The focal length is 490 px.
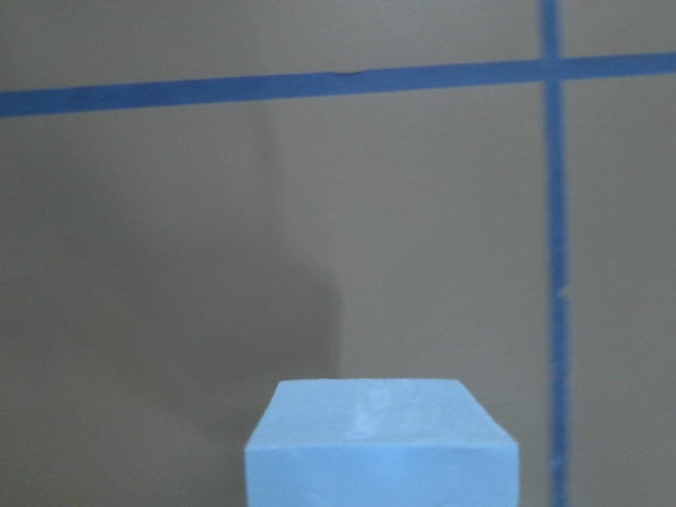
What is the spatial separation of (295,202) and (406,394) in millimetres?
98

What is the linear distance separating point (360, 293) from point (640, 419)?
0.162 metres

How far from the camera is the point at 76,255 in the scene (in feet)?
0.666

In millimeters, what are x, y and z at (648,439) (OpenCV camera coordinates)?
(160, 95, 251)

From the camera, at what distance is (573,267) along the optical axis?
0.238m

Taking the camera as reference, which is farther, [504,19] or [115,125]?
[504,19]

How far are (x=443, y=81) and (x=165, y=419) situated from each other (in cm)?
19.4

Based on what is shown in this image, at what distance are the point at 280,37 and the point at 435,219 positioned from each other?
0.342ft

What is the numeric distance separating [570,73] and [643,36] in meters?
0.043

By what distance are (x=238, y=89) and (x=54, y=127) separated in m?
0.075

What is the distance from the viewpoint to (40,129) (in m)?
0.197

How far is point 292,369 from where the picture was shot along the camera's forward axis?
0.221 meters

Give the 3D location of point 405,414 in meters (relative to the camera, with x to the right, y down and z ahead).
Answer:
(0.019, 0.046, 0.142)

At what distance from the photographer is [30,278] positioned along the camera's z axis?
20.1 centimetres

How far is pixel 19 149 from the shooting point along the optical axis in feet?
0.645

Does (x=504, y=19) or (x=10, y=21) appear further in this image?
(x=504, y=19)

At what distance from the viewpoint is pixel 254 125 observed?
20.9cm

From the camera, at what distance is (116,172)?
0.203 metres

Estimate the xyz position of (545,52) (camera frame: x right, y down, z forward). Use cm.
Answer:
(9.6, -9.4, 22.7)

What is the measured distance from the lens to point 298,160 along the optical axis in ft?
0.701
